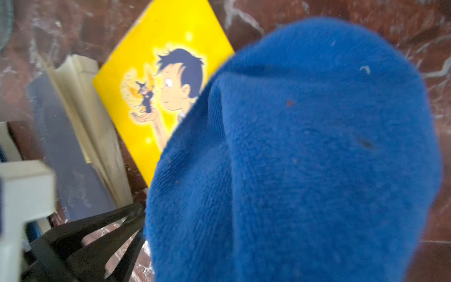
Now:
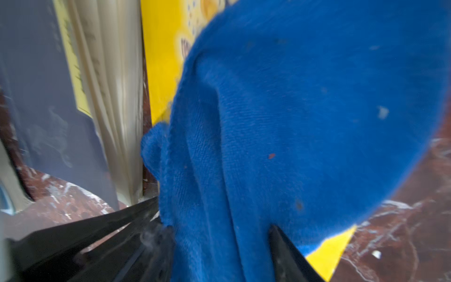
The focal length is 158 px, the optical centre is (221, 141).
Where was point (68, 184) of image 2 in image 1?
hidden
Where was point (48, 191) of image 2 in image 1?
hidden
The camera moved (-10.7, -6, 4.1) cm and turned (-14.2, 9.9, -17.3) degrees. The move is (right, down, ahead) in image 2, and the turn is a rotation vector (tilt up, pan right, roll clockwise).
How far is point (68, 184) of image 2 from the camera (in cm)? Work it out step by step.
Match in image 1: hidden, so can't triangulate
Depth by eye ≈ 17.8 cm
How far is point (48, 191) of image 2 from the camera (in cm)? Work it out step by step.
Match in image 1: hidden, so can't triangulate
Depth by eye ≈ 19.1 cm
